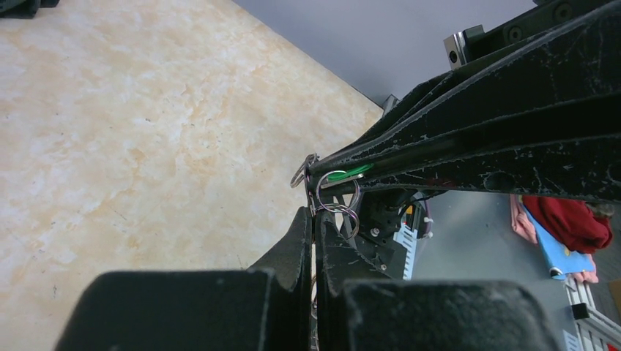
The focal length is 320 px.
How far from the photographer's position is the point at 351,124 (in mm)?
622

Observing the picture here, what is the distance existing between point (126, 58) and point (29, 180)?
0.22m

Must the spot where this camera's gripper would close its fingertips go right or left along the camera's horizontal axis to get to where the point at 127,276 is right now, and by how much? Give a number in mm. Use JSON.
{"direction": "left", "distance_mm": 20}

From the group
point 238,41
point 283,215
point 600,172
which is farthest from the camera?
point 238,41

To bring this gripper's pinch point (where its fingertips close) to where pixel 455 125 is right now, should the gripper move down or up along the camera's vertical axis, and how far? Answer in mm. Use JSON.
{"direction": "up", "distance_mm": 37}

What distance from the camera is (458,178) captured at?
0.12 m

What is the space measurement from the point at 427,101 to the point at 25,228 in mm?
363

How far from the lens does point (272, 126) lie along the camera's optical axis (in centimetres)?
51.8

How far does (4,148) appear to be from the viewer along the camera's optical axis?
0.32 m

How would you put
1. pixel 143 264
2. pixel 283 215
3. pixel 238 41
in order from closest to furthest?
pixel 143 264 < pixel 283 215 < pixel 238 41

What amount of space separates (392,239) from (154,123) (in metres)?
0.38

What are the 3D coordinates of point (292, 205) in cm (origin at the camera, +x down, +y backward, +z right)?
(4.3, -45.0, -3.3)

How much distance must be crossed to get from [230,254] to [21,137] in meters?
0.25

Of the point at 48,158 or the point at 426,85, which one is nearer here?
the point at 426,85

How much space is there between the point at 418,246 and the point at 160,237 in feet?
1.26

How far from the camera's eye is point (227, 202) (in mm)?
405

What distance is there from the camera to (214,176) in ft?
1.37

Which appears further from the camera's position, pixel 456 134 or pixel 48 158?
pixel 48 158

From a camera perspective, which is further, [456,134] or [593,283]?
[593,283]

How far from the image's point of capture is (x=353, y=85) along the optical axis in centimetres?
76.6

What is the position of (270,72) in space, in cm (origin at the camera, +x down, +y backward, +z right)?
(-19.3, -59.1, -8.4)

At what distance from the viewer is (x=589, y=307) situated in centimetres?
60.5

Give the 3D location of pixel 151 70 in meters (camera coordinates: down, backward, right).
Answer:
(-0.155, -0.463, -0.241)

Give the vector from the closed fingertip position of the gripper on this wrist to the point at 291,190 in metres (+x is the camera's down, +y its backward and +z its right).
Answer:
(0.002, -0.315, -0.035)

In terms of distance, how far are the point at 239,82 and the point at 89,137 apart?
0.804 ft

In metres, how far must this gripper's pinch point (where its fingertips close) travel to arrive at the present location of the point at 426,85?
0.09

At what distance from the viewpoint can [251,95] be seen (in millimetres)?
533
